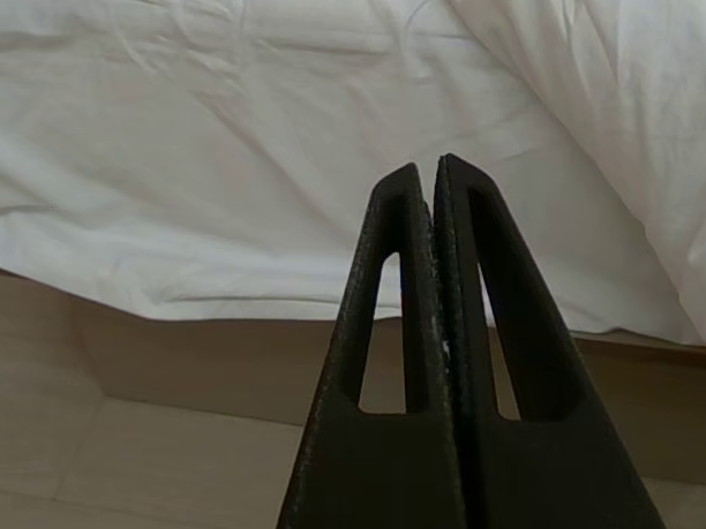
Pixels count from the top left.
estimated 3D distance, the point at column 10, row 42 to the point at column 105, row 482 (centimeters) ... 48.9
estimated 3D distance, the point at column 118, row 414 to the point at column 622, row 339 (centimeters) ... 57.1
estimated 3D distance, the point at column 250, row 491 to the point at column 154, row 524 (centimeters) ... 10.1
